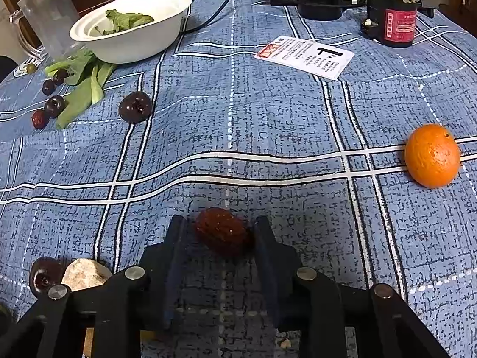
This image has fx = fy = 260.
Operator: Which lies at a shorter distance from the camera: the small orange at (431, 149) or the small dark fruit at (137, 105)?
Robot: the small orange
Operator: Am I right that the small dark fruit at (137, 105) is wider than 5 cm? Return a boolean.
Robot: false
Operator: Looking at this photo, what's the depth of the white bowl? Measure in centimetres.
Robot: roughly 24.6 cm
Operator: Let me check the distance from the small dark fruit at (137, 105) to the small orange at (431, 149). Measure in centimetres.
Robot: roughly 20.5 cm
